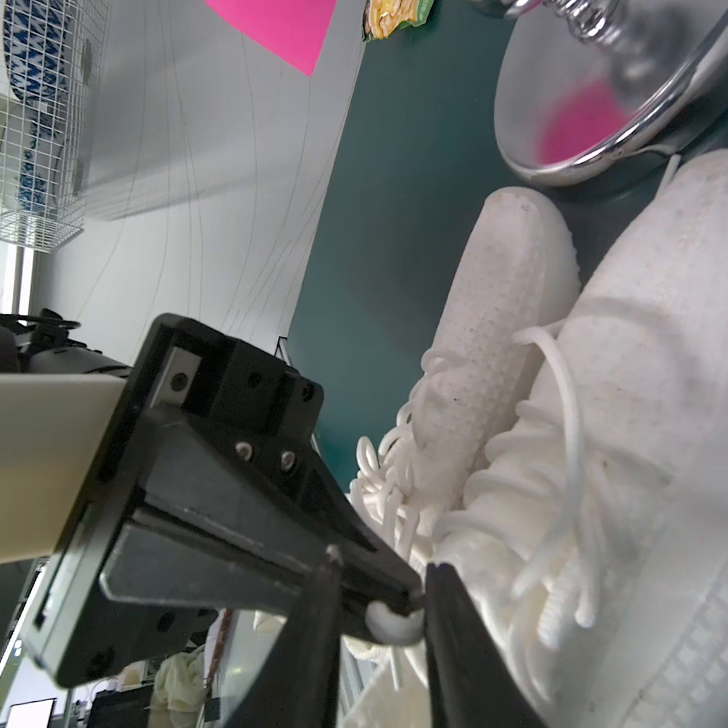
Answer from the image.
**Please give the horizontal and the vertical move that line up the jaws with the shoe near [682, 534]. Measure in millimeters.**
81mm right, 1mm up.

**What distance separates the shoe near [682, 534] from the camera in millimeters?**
107mm.

